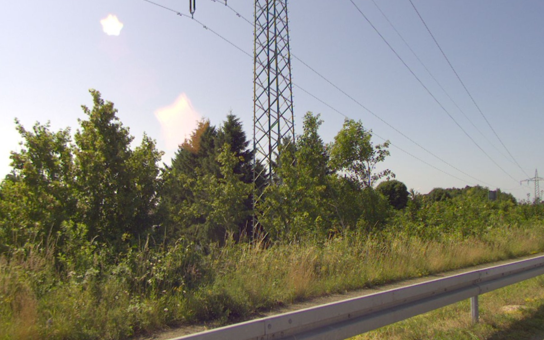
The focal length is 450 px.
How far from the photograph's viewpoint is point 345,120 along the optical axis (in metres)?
25.1

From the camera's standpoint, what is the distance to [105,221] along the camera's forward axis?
9.37 metres

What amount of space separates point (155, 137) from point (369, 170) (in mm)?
15177

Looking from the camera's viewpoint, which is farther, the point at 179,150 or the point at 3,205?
the point at 179,150

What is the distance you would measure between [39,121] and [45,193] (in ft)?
8.17

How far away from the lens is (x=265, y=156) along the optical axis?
2914cm

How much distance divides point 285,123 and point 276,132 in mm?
1766

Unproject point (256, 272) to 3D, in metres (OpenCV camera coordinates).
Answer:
(-0.28, 1.75, 7.89)

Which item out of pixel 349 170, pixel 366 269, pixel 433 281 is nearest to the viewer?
pixel 366 269

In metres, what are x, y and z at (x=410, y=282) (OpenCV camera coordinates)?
(3.22, 2.57, 10.84)

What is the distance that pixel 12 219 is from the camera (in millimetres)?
8956

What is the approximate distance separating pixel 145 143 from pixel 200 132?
41440 millimetres

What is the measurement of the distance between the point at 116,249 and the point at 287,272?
3481 mm

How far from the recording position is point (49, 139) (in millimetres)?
9309

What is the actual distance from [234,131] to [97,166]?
35056mm

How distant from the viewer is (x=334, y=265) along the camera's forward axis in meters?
10.7

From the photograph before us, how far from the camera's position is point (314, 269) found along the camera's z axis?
33.8 ft

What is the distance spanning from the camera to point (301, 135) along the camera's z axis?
24.0m

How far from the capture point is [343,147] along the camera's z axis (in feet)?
78.9

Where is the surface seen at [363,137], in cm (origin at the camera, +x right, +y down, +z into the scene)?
(457, -157, 2355)

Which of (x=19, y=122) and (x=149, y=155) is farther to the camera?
(x=149, y=155)

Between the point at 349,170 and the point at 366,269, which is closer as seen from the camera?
the point at 366,269

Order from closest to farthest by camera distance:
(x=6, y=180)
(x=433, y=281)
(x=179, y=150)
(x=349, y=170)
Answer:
(x=6, y=180)
(x=433, y=281)
(x=349, y=170)
(x=179, y=150)
